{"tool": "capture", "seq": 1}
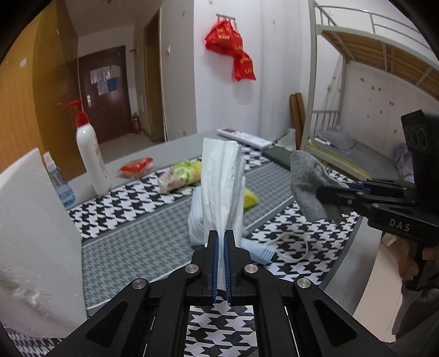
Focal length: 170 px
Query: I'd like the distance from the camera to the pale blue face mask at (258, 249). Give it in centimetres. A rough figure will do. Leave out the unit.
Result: 16
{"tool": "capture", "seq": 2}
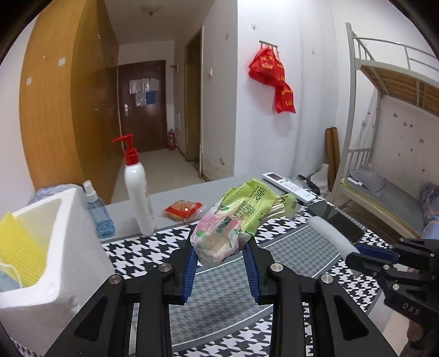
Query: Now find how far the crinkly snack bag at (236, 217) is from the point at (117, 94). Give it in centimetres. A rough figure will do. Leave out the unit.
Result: 387
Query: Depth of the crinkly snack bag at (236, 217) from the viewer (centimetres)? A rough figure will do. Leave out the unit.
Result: 11
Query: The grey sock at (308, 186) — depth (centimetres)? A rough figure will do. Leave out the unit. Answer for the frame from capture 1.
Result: 16
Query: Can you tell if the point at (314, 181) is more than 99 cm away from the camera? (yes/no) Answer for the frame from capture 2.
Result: yes
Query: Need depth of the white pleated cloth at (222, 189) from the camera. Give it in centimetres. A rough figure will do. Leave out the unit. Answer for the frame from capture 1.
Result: 13
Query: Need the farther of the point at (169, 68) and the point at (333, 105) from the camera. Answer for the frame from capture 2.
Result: point at (169, 68)
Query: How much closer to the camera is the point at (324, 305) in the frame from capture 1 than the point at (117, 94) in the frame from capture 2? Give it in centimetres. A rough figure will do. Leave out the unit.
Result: 274
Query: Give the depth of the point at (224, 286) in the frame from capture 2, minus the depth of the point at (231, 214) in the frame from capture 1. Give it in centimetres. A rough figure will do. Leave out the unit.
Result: 9
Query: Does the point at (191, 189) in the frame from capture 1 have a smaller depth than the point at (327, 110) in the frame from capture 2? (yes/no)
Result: yes
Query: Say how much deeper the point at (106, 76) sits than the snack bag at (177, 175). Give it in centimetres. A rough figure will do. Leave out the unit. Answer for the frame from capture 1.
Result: 214
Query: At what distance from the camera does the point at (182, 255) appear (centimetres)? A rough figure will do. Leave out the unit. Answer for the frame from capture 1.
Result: 19
